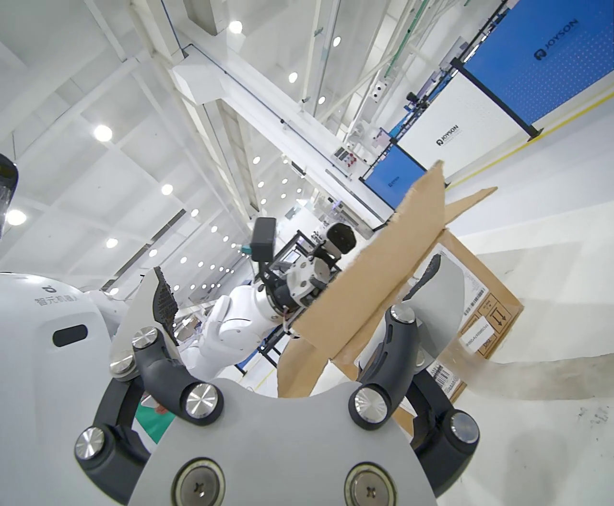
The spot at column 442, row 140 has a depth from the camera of 313.6 cm.
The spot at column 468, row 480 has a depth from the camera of 19.7 cm.
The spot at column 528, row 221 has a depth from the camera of 39.7 cm.
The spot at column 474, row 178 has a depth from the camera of 272.7 cm.
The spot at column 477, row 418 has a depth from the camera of 23.8 cm.
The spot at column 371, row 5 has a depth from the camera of 397.6 cm.
